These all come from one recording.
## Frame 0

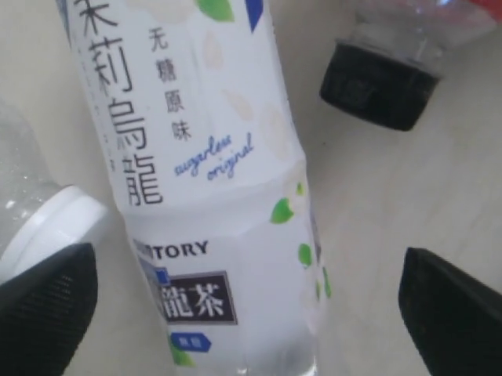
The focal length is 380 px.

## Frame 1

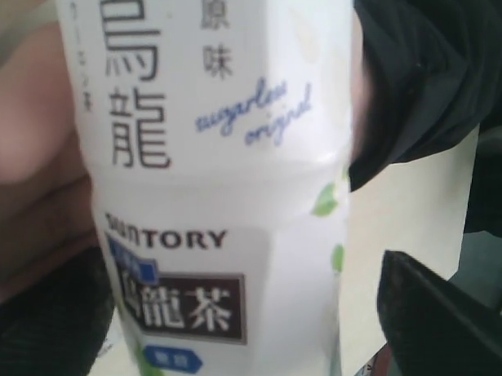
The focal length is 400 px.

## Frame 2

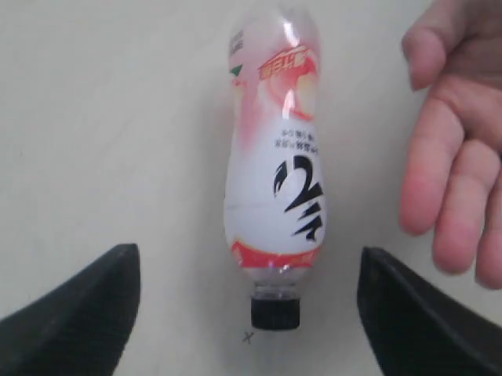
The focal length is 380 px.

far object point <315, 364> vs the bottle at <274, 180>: Point <315, 364>.
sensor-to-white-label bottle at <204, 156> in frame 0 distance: 9.6 centimeters.
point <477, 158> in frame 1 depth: 62.3 centimeters.
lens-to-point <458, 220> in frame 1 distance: 58.7 centimeters.
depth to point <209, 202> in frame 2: 29.6 centimeters.
